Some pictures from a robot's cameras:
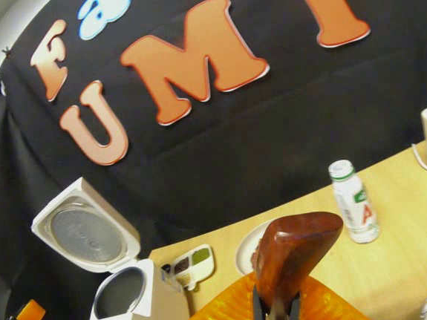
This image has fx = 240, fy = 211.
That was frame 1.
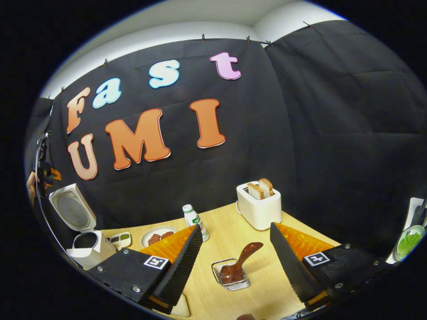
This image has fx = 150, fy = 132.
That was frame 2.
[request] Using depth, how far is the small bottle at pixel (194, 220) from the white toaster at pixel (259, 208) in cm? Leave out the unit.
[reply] 23.8
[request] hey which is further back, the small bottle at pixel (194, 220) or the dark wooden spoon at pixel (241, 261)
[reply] small bottle
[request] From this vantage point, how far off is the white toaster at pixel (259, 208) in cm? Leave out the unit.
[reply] 43.8
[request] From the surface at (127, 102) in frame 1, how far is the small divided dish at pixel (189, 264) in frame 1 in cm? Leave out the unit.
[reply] 57.9
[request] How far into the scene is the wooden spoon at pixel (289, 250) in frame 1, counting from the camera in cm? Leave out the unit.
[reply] 7.5
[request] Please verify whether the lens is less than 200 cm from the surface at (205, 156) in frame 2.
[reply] yes
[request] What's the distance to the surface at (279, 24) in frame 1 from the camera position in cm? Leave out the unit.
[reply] 50.7
